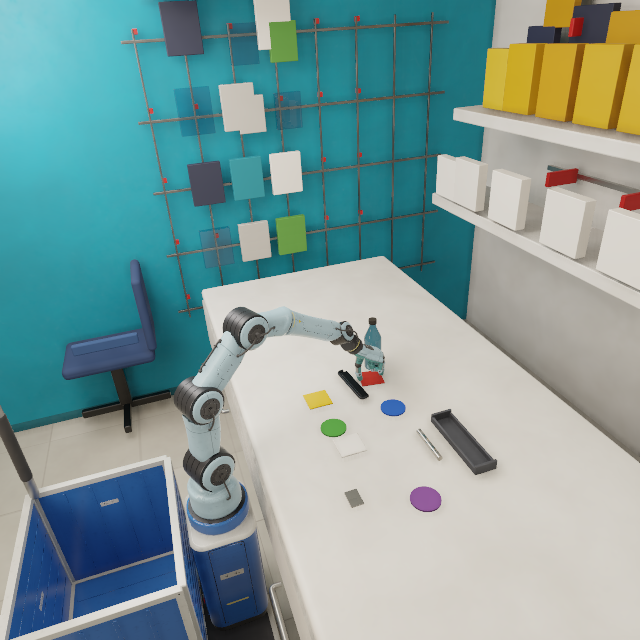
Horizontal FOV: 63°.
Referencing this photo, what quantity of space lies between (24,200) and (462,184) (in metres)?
2.160

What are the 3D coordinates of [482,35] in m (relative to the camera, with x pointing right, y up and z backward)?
(0.923, 1.615, -2.947)

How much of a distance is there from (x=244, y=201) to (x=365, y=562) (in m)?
2.124

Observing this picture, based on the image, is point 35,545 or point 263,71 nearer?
point 35,545

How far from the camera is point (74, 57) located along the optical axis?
2375 mm

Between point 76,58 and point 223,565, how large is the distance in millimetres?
2260

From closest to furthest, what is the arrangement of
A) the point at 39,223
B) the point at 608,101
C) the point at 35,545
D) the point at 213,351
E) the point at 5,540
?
the point at 213,351, the point at 35,545, the point at 608,101, the point at 5,540, the point at 39,223

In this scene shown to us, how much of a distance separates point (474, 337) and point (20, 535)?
182.5 cm

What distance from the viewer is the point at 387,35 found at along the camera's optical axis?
2.779 metres

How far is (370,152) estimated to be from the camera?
304.3 centimetres

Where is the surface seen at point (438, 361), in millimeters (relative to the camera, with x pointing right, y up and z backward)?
(481, -169, -2108)

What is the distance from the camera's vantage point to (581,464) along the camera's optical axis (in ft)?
5.199

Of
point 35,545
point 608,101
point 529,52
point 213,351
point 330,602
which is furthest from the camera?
point 529,52

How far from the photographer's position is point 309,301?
2.638m

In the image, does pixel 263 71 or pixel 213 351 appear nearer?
pixel 213 351

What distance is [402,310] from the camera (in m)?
2.501

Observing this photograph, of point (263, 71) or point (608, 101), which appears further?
point (263, 71)

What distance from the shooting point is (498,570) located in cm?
129.5

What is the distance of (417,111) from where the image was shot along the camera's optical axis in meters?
3.024

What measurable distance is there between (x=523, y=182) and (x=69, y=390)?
271.0cm

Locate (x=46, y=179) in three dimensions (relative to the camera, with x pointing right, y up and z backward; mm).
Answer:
(-1349, 693, -2560)

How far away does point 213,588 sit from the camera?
1.696 metres

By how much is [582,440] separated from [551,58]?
1.509 meters
